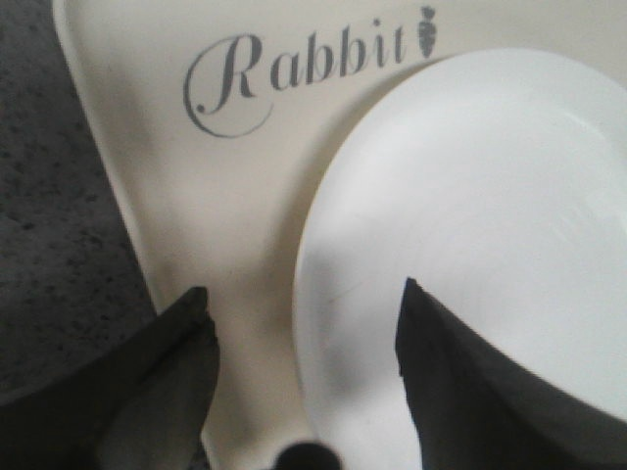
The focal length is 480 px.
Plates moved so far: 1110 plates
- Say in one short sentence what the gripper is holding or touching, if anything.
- The gripper doesn't appear to be holding anything.
- camera to the white plate @ x=469, y=236 distance pls
Roughly is fine.
- 181 millimetres.
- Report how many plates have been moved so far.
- 1110 plates
- What's the camera depth reading for the cream tray @ x=217, y=225? Roughly is fine.
- 152 millimetres, roughly.
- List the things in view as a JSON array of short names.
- ["round white plate", "cream tray", "dark speckled surface", "black gripper fingers"]
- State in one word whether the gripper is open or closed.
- Open
- From the camera, how far is pixel x=477, y=370? Roughly is fine.
- Close to 81 millimetres.
